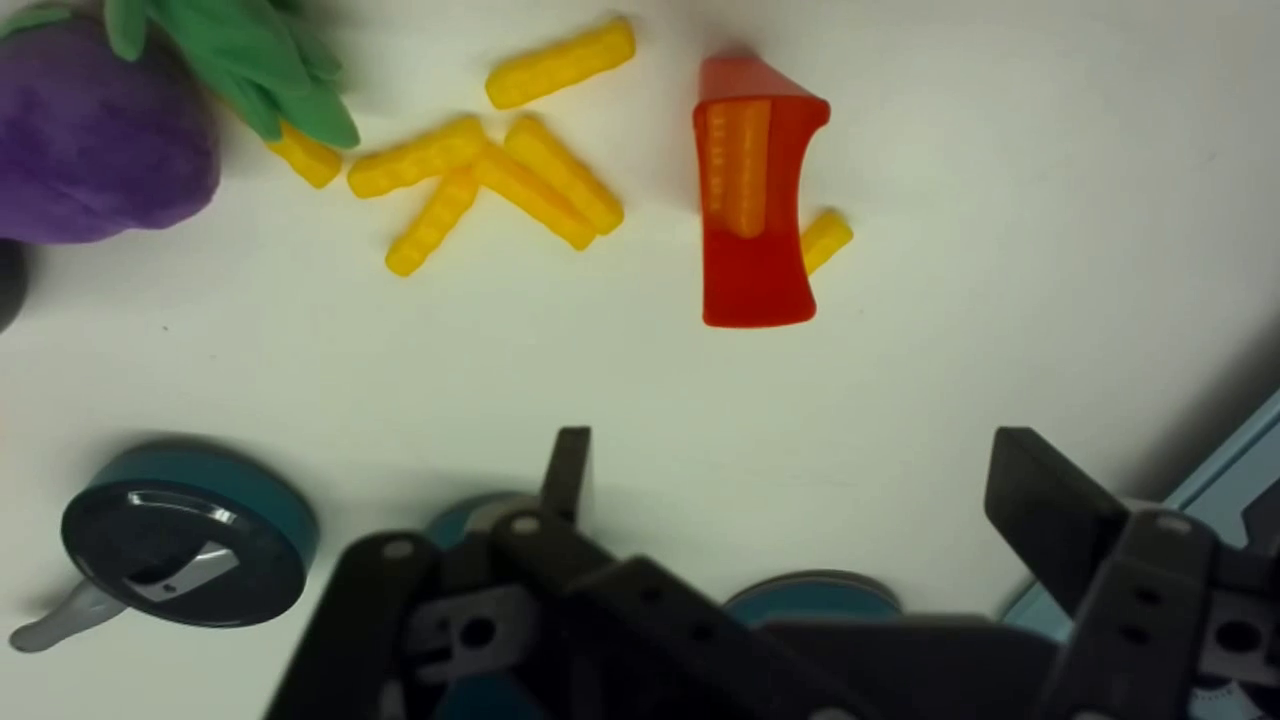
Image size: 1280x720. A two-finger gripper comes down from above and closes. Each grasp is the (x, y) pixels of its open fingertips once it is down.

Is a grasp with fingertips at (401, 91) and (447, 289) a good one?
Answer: Yes

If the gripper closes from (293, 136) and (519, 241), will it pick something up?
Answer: No

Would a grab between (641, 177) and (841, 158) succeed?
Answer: Yes

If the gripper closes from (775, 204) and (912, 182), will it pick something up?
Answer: No

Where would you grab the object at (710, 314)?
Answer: [[666, 185], [821, 174]]

